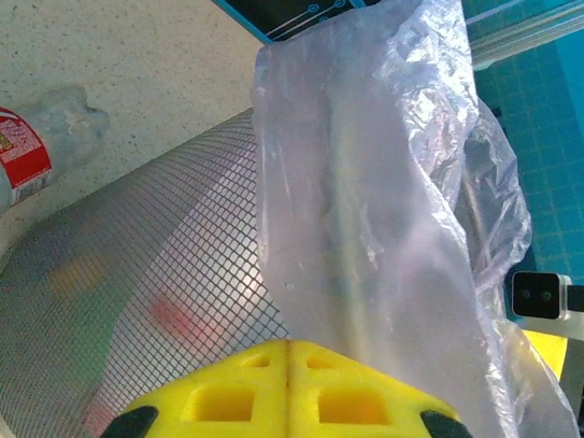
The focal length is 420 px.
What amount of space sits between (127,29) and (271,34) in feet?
1.11

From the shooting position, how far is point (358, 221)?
0.10 m

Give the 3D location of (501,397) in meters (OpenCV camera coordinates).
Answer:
(0.043, 0.036, 0.087)

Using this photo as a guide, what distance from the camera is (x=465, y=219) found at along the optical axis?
12.11 inches

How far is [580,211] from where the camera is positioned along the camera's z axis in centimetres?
68.7

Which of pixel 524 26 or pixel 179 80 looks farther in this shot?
pixel 524 26

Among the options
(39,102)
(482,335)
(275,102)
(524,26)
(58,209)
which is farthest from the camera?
(524,26)

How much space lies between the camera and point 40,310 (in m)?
0.24

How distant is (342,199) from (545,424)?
0.21 meters

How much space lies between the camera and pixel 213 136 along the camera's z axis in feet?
0.69

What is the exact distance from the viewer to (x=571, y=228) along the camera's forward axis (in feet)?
2.27

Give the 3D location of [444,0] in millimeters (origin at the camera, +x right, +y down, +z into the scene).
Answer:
(48, -69, 130)

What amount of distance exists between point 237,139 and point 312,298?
0.361ft

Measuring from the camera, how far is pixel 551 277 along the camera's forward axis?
1.245 feet

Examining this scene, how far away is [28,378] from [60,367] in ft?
0.12

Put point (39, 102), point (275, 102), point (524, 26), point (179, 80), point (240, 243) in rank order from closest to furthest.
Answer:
point (275, 102) → point (240, 243) → point (39, 102) → point (179, 80) → point (524, 26)

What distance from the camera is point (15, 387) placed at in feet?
0.81

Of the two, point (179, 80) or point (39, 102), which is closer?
point (39, 102)

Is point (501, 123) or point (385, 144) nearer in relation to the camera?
point (385, 144)

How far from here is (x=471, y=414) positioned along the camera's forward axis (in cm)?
8.8

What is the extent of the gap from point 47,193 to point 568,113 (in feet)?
2.58

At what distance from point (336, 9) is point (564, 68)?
1.347ft

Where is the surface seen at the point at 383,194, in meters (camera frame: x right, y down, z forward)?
(0.021, -0.006, 0.096)
